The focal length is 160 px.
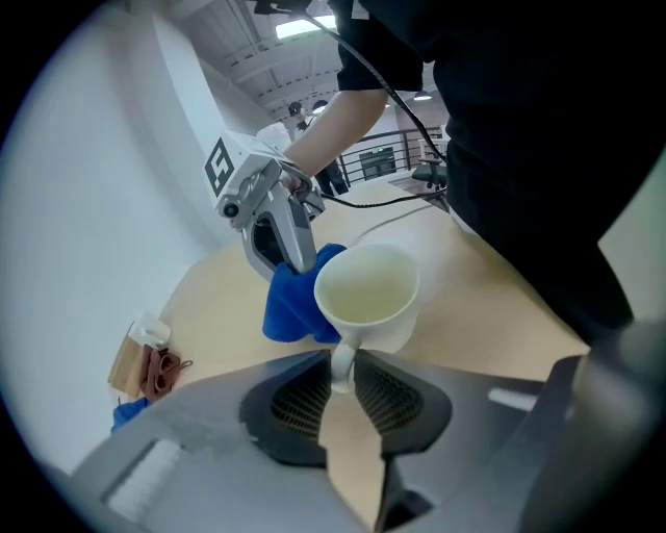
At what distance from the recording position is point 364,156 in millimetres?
2389

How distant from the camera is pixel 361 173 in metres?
2.548

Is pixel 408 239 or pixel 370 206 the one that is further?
pixel 370 206

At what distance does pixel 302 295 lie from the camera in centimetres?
12.8

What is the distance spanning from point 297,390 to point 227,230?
112.9 centimetres

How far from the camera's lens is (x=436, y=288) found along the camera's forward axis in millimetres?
186

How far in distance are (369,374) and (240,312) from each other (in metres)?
0.279

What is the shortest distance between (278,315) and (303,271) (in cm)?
4.6

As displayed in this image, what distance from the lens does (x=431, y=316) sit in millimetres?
164

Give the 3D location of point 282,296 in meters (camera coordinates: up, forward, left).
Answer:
(-0.023, 0.126, 0.044)

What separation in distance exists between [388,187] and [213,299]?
607mm

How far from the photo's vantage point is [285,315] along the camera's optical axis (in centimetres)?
13.1

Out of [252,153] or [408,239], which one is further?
[408,239]

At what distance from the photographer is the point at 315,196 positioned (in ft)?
0.691

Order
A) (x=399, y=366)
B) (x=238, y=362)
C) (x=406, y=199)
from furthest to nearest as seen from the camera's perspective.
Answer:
1. (x=406, y=199)
2. (x=238, y=362)
3. (x=399, y=366)

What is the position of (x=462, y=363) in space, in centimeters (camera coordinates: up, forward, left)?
(-9.5, 11.6, -12.6)

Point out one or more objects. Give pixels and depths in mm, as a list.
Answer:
- bunched cloth (295,303): 127 mm
- handle (342,366): 102 mm

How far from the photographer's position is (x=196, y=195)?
0.708 m
